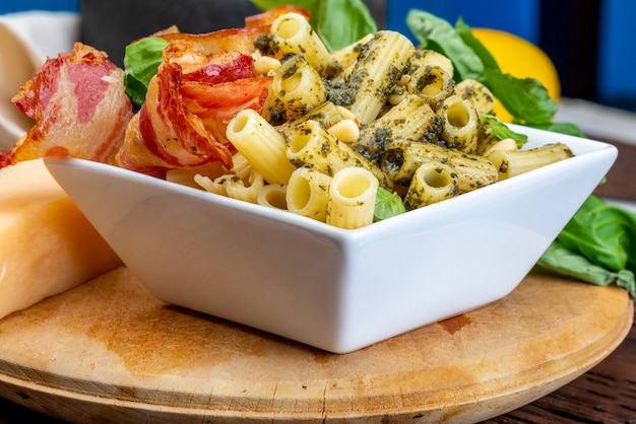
I'm about to grab the fried bacon slice seen at (191, 107). How wide is it (millimeters)? Format: JSON
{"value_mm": 34}
Would you mind estimating how wide the rigatoni pasta tube seen at (430, 152) is (millimeters)? Format: JSON
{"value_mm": 17}
Need the farther of the fresh basil sprig seen at (482, 68) and the fried bacon slice seen at (191, 107) from the camera. Format: JSON
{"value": "fresh basil sprig"}
Now find how far the white ceramic dish seen at (325, 257) is from the rigatoni pasta tube seen at (430, 152). Give it in millimeters. Format: JSON
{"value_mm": 61}
